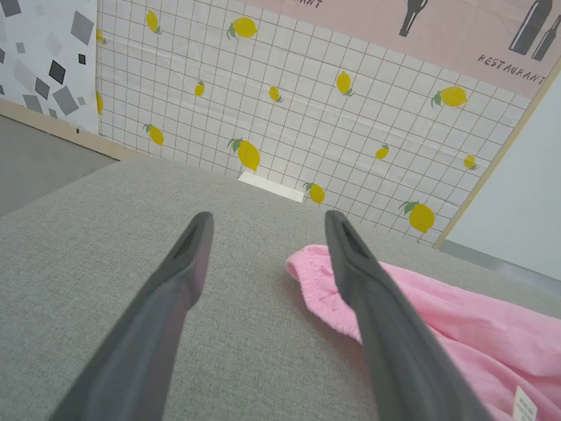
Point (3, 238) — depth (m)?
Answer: 0.232 meters.
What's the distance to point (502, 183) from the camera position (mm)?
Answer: 999 millimeters.
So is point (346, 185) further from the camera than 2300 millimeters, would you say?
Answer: No.
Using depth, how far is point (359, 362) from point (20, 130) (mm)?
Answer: 1404 millimeters.
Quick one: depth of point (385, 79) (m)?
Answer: 0.768 meters.
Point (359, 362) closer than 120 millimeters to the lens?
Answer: No.
